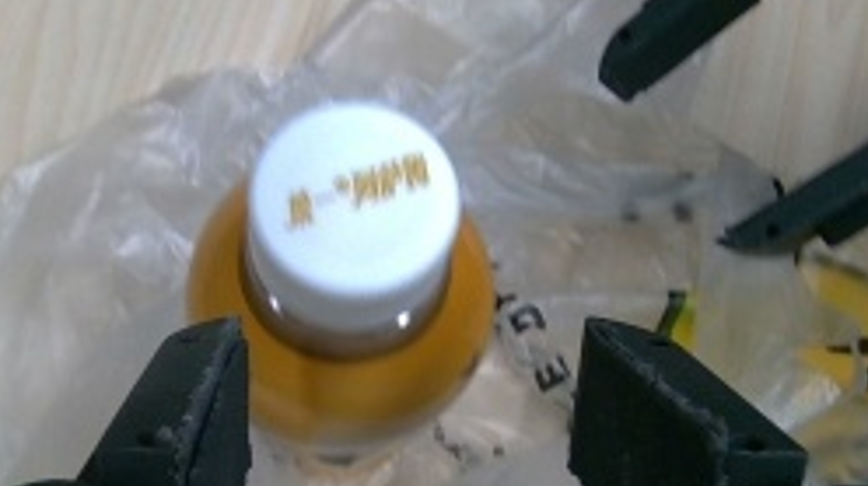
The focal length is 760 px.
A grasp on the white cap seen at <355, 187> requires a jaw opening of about 2.8 centimeters.
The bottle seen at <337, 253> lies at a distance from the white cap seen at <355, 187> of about 1.0 centimeters.
